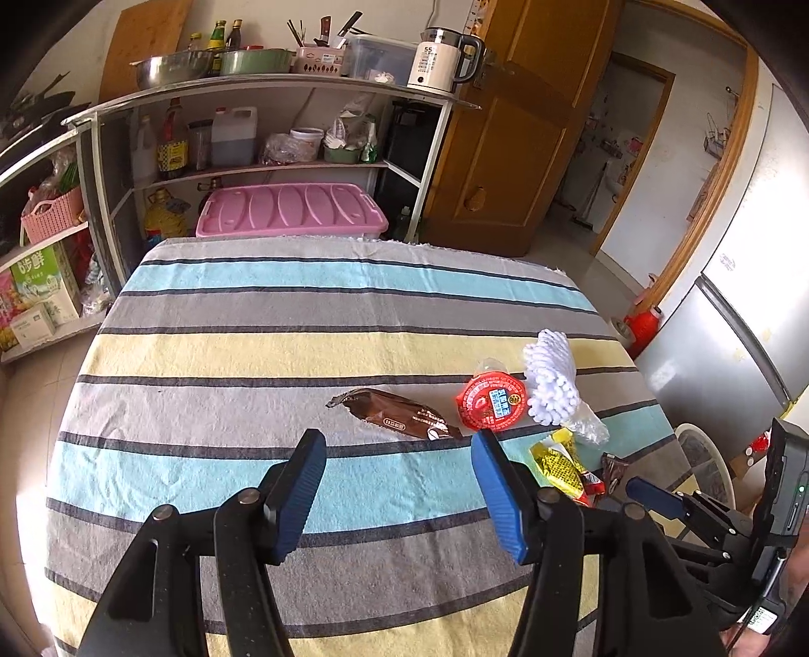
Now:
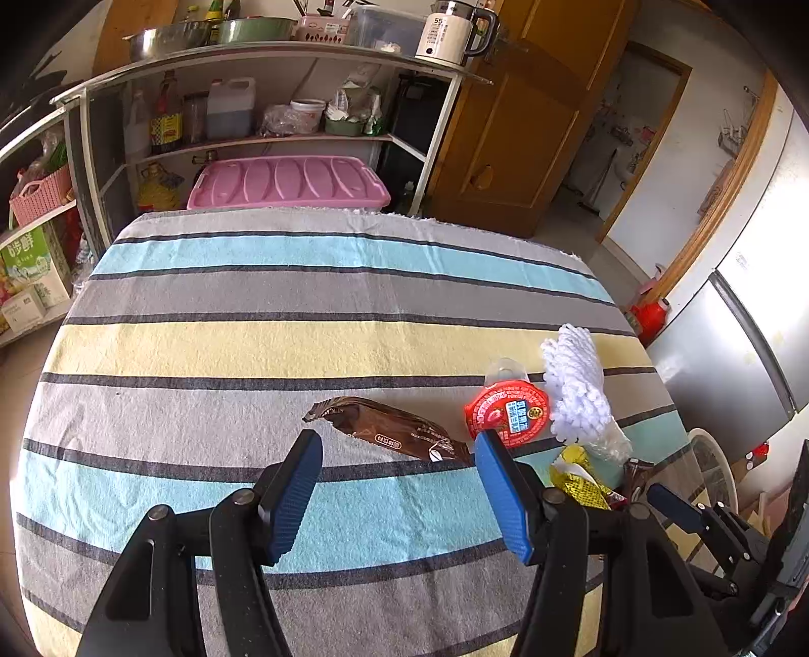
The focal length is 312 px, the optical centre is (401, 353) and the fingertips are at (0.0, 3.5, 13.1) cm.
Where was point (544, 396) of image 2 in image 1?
[521, 385]
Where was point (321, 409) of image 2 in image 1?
[339, 399]
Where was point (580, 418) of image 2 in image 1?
[552, 402]
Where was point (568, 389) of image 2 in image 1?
[540, 377]
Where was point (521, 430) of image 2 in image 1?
[504, 415]
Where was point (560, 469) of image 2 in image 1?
[543, 446]
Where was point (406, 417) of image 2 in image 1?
[408, 402]
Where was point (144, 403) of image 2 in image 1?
[185, 399]
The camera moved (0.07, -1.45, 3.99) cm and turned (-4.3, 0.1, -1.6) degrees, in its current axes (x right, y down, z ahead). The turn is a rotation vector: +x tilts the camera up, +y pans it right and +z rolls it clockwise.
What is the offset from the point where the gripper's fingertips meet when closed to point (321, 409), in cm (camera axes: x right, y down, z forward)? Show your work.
Same point in image 1: (339, 399)
Lens distortion: small
Corrected for the turn = (339, 399) rotated by (4.3, -0.1, 1.6) degrees = (338, 374)
Shift in y = 374 - 409 = -35 px
Pixels from centre = 374 - 353 = 21 px
Depth = (focal length × move down - pixels from centre × move ahead) / shift = (312 × (-1.45) - 21 × 3.99) / (-35) = (-452.4 - 83.79) / (-35) = -536.19 / (-35) = 15.3 cm
Right of the camera ≈ -4.1 cm
Down from the camera ≈ 2.9 cm
Offset = (right, down, depth) - fingertips = (-4.1, 2.9, 15.3) - (0.0, 3.5, 13.1) = (-4.1, -0.6, 2.2) cm
Between the fingers? no
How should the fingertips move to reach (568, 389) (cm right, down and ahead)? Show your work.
Same point in image 1: (540, 377)
Lens distortion: large, but it mostly cancels out here
Corrected for the turn = (540, 377) rotated by (4.3, -0.1, 1.6) degrees = (538, 357)
Shift in y = 357 - 389 = -32 px
Pixels from centre = 357 - 353 = 4 px
Depth = (focal length × move down - pixels from centre × move ahead) / shift = (312 × (-1.45) - 4 × 3.99) / (-32) = (-452.4 - 15.96) / (-32) = -468.36 / (-32) = 14.6 cm
Right of the camera ≈ 8.8 cm
Down from the camera ≈ 1.9 cm
Offset = (right, down, depth) - fingertips = (8.8, 1.9, 14.6) - (0.0, 3.5, 13.1) = (8.8, -1.6, 1.5) cm
Between the fingers? no
